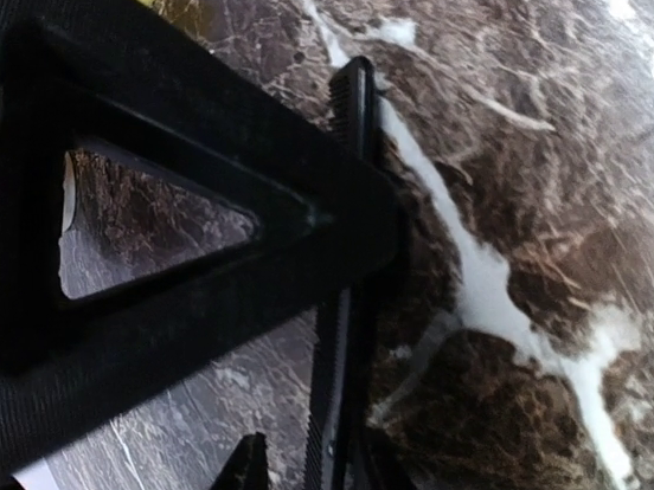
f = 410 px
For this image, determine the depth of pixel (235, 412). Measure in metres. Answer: 0.126
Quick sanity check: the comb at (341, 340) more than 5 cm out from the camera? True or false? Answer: true
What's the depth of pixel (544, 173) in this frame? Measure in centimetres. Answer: 6.6
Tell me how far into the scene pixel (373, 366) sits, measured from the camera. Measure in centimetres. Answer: 9.3
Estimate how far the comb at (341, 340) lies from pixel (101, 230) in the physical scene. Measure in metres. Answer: 0.133
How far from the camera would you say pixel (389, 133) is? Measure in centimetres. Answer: 8.3
